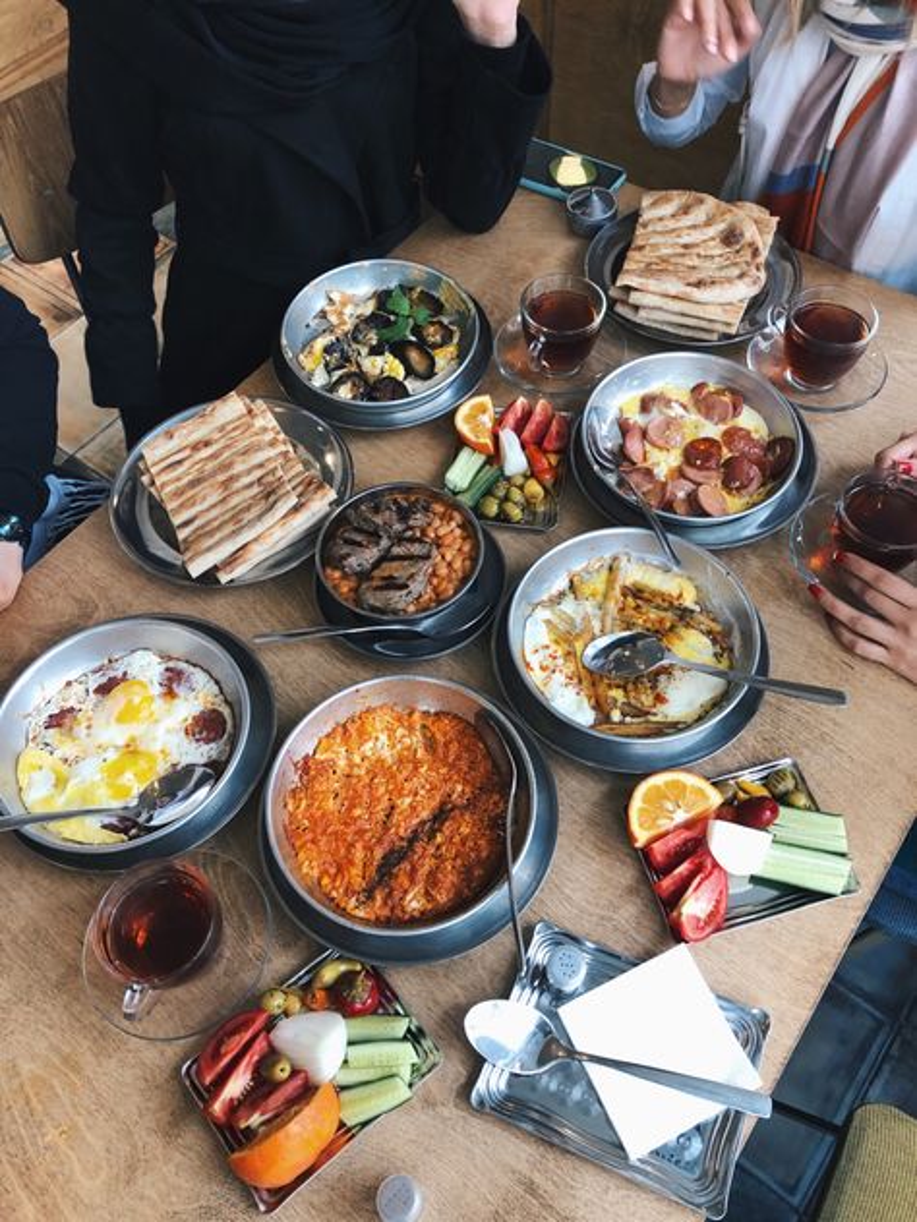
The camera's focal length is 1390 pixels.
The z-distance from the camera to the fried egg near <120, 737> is 38.0 inches.
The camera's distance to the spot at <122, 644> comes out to 39.6 inches.
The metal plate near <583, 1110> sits 32.6 inches from the camera.
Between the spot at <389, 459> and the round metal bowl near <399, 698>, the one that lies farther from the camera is the spot at <389, 459>.
